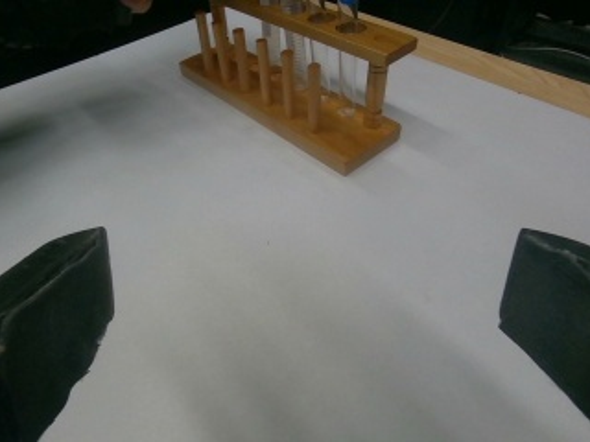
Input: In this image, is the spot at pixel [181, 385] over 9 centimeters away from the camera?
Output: Yep
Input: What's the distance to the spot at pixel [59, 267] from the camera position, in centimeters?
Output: 6.7 centimeters
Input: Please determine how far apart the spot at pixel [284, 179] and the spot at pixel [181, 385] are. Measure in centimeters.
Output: 16.8 centimeters
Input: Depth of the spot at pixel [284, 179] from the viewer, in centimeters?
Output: 31.3 centimeters
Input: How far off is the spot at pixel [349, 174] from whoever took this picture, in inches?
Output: 12.4 inches
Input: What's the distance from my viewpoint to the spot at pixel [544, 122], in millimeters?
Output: 354 millimeters
